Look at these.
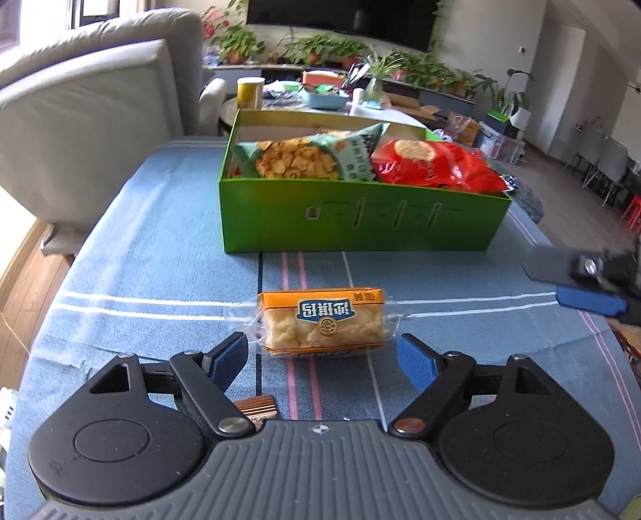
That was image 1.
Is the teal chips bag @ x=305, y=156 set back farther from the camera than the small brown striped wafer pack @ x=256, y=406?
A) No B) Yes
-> B)
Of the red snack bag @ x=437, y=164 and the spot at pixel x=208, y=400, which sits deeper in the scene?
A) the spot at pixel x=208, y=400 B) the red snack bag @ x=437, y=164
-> B)
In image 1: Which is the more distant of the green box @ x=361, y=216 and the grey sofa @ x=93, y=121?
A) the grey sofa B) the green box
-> A)
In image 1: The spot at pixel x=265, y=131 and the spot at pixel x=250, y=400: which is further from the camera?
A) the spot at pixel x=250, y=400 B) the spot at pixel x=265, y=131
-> B)
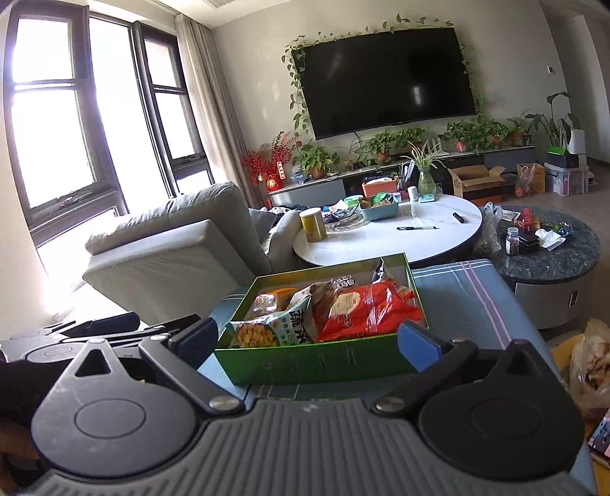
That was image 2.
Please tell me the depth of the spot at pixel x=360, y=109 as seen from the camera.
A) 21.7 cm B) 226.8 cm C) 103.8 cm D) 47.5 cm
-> B)
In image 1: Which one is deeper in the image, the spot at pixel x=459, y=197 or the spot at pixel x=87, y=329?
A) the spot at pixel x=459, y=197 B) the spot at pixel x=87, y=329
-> A)
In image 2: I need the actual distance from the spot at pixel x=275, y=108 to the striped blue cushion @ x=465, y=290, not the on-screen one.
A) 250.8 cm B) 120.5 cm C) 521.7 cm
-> A)
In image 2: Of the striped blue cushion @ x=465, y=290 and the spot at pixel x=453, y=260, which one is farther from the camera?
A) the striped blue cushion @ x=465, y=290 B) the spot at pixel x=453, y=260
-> B)
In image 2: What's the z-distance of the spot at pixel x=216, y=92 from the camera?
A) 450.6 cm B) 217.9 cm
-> B)
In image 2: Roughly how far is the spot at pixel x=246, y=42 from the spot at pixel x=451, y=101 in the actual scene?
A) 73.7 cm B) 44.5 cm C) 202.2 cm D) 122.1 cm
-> C)
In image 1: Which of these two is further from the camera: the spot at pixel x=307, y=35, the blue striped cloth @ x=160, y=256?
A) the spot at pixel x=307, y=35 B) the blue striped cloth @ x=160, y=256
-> A)
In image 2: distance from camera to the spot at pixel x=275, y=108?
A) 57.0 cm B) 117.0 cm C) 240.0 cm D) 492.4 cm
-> C)
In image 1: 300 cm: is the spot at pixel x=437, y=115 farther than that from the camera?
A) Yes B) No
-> B)
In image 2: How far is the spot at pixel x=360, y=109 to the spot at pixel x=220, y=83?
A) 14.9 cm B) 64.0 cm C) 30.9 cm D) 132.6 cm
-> D)
